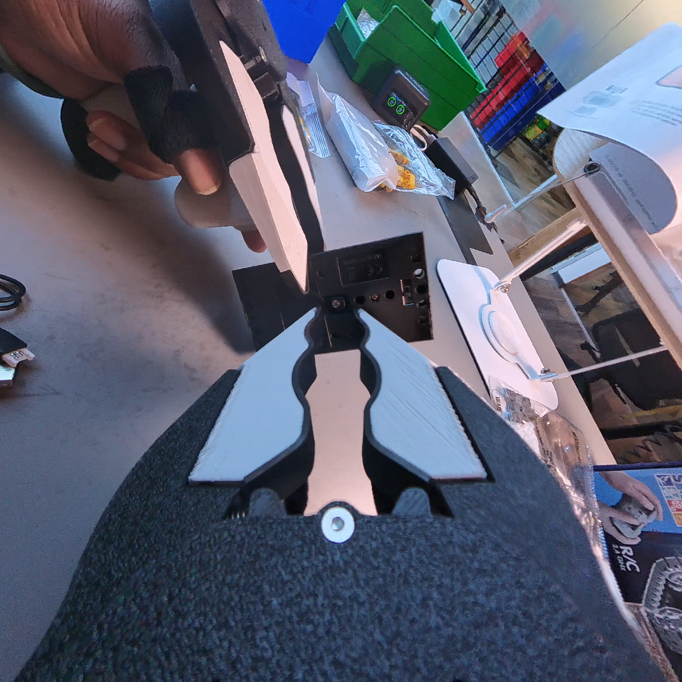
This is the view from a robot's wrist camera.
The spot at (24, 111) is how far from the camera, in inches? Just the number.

6.7

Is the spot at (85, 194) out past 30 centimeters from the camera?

No

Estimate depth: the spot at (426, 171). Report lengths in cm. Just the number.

39.6

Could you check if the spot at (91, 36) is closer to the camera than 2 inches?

No

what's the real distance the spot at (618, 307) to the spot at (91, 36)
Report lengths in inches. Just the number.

195.2

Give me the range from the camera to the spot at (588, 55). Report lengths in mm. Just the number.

3035

